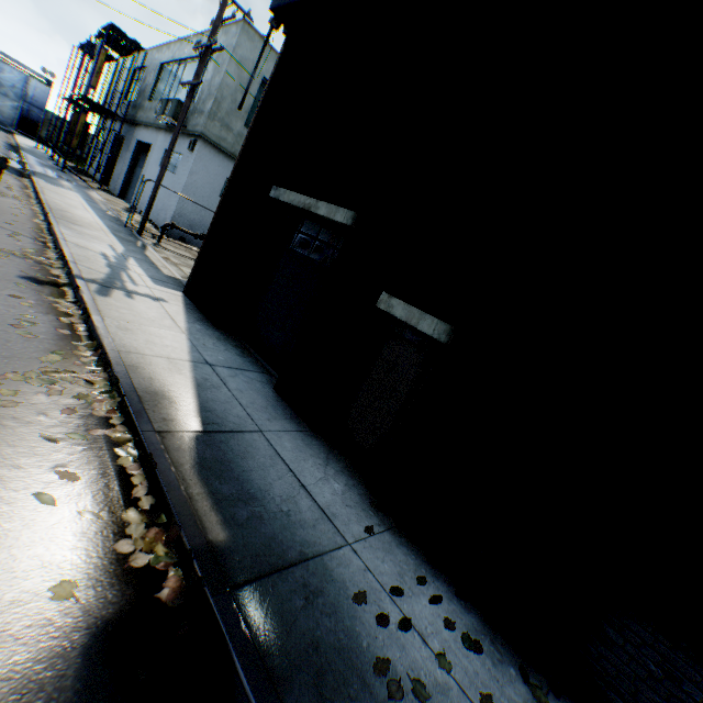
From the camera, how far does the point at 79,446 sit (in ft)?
10.8

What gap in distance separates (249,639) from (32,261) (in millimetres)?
7993

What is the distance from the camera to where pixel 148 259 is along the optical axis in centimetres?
1091

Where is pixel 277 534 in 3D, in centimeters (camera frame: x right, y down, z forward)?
(-67, 165, 318)

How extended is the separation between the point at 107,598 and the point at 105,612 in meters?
0.09

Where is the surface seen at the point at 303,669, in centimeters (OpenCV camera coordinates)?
(-31, 203, 225)

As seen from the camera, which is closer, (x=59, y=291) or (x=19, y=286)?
(x=19, y=286)

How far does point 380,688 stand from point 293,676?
2.09 ft

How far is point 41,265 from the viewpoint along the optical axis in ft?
22.7

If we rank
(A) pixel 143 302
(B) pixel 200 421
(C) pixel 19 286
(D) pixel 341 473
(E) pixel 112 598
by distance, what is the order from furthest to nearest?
1. (A) pixel 143 302
2. (C) pixel 19 286
3. (D) pixel 341 473
4. (B) pixel 200 421
5. (E) pixel 112 598

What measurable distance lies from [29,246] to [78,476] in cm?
729

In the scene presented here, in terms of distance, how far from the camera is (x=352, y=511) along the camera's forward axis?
13.2ft

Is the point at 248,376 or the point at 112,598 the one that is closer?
the point at 112,598

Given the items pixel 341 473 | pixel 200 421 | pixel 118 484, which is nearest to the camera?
pixel 118 484

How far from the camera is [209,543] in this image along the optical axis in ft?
9.07

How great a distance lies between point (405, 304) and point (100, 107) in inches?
1154

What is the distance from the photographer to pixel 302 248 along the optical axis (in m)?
7.14

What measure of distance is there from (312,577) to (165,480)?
1535mm

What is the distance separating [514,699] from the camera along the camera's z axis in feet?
9.12

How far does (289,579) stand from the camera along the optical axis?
9.21 feet

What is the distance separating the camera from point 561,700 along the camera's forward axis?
9.81 feet

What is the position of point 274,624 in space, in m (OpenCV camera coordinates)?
(-0.53, 1.88, 2.42)

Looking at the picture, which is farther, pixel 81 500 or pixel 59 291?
pixel 59 291
